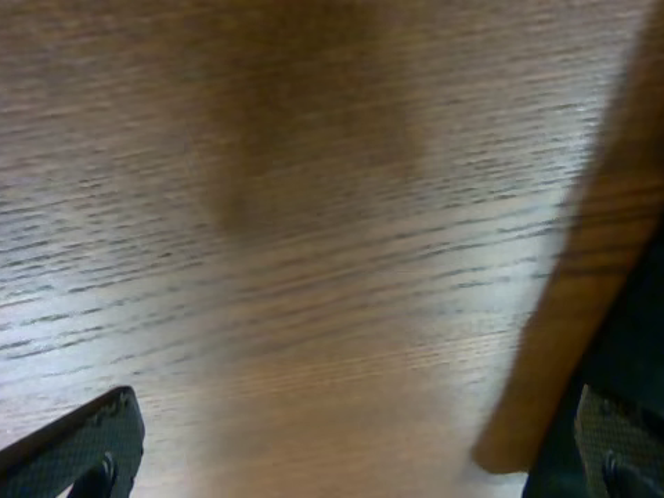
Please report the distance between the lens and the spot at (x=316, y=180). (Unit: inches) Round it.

Close to 4 inches.

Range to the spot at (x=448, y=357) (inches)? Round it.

The depth is 6 inches.

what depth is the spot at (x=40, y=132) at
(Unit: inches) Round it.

Its depth is about 4 inches.

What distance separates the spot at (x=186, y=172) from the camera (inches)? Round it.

4 inches, roughly.

